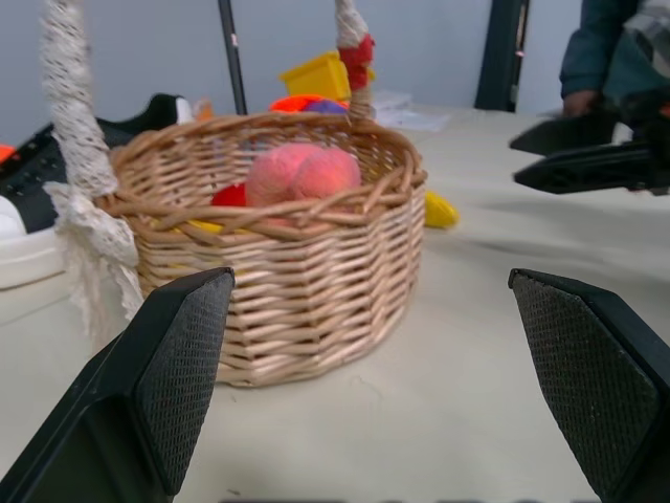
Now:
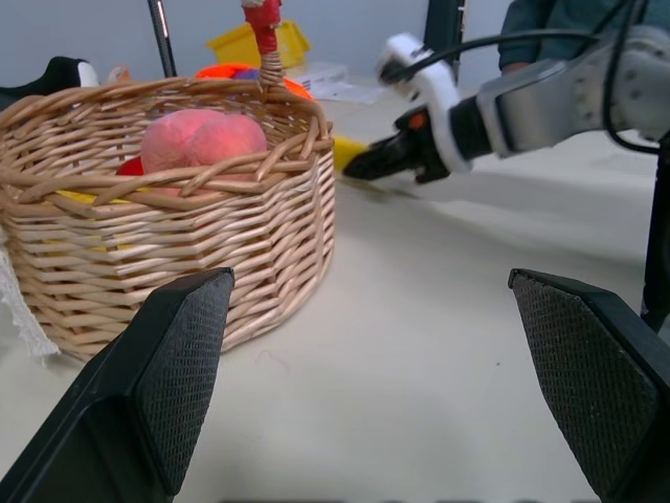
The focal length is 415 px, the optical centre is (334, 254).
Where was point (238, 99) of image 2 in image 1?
[324, 131]
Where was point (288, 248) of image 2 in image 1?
[382, 278]
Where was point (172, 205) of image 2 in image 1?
[287, 236]
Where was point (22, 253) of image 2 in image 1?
[149, 275]
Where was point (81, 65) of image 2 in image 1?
[178, 101]
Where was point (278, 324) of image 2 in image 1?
[369, 350]
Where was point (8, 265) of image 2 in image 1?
[137, 286]
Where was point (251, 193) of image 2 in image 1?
[357, 225]
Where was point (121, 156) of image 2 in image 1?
[214, 184]
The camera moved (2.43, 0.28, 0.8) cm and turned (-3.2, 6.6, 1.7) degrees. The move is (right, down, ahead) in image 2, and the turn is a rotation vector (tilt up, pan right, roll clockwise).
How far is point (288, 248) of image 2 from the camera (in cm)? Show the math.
Match in image 1: (382, 278)
Lens distortion: small
With the camera's turn undone = (382, 278) rotated by (3.2, -6.6, -1.7) degrees = (334, 254)
Parallax in x = 334 - 288 = 46 px
Pixels from centre = 334 - 334 = 0 px
Depth = (focal length * move right - pixels from centre * move ahead) / parallax = (415 * 2.43 - 0 * 0.8) / 46 = (1008.45 - 0) / 46 = 1008.45 / 46 = 21.9 cm
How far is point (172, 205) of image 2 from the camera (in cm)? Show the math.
Match in image 1: (287, 236)
Lens distortion: small
With the camera's turn undone = (287, 236) rotated by (3.2, -6.6, -1.7) degrees = (237, 214)
Parallax in x = 237 - 172 = 65 px
Pixels from centre = 237 - 334 = -97 px
Depth = (focal length * move right - pixels from centre * move ahead) / parallax = (415 * 2.43 - (-97) * 0.8) / 65 = (1008.45 - (-77.6)) / 65 = 1086.05 / 65 = 16.7 cm
